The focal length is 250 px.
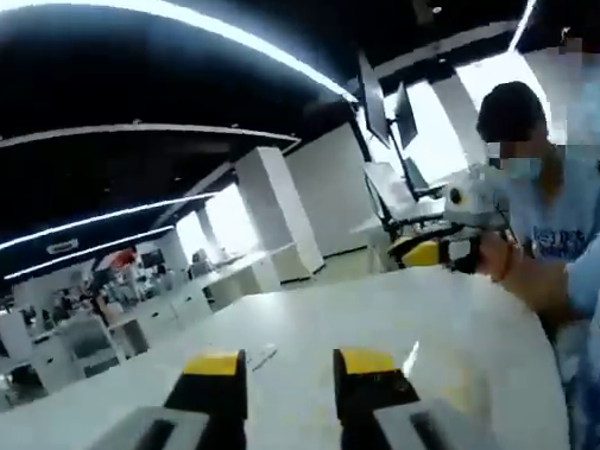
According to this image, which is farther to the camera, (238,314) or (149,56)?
(149,56)

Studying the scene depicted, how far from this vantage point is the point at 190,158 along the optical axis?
404.1 cm

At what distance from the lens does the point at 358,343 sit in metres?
0.467

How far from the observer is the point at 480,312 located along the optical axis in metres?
0.364

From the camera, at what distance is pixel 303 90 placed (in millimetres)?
3608

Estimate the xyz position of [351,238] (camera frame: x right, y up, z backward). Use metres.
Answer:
(1.083, -0.272, -5.230)

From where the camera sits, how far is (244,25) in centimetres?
183.3

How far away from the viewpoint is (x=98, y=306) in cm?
164.7

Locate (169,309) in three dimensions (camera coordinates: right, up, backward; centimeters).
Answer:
(-128.5, -82.9, -213.0)

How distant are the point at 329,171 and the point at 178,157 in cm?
306.3

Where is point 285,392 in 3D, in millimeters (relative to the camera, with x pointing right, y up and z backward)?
(-22, -301, -378)

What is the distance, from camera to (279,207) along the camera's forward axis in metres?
4.679

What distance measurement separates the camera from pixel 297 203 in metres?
5.123

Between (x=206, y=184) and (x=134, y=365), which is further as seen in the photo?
(x=206, y=184)

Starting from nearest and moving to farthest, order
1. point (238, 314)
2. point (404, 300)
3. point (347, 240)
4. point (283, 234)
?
point (404, 300) → point (238, 314) → point (283, 234) → point (347, 240)

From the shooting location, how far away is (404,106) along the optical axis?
145.1cm

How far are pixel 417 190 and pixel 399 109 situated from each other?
59.4cm

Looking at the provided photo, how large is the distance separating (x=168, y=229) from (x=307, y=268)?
3.743m

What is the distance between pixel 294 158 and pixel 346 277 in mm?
3167

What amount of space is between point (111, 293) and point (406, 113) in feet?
19.637

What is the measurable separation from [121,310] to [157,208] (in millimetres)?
3497

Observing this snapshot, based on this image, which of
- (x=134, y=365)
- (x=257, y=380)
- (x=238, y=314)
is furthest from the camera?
(x=238, y=314)

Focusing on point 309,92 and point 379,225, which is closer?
point 379,225
